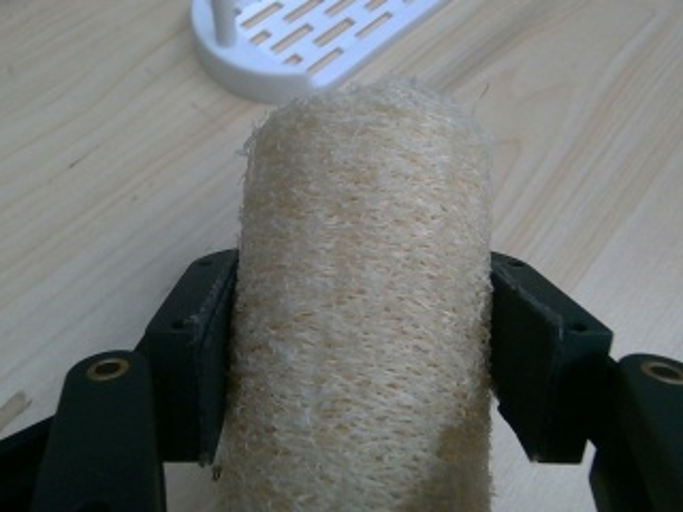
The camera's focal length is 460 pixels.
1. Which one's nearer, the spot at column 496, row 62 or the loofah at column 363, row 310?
the loofah at column 363, row 310
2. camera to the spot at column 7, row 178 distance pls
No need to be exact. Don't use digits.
fifteen centimetres
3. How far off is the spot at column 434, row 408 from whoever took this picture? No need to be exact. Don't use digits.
seven centimetres
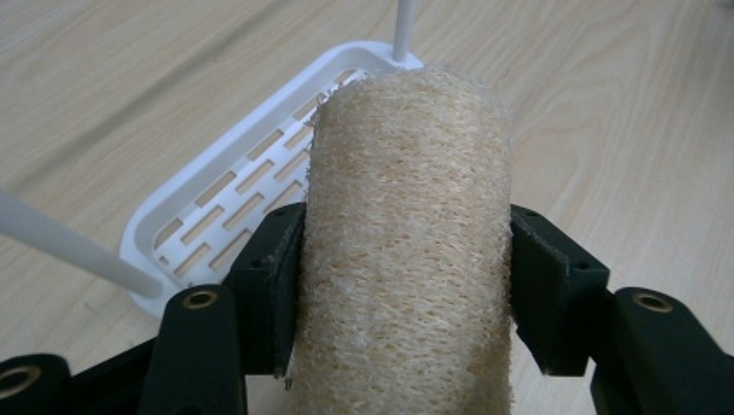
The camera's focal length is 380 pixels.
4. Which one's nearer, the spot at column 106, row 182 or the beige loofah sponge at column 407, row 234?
the beige loofah sponge at column 407, row 234
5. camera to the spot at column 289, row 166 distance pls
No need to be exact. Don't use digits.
eighteen centimetres
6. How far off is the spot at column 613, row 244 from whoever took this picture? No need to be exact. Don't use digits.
seventeen centimetres
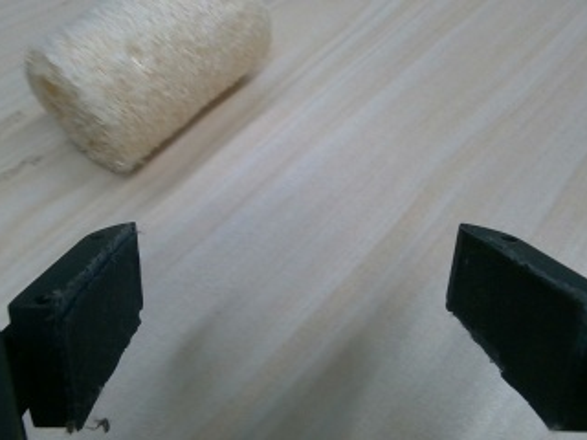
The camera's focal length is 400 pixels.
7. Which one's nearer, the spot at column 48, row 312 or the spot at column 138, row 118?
the spot at column 48, row 312
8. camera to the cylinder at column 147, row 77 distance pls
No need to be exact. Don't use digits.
twelve centimetres
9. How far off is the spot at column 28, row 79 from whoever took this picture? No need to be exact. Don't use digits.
thirteen centimetres
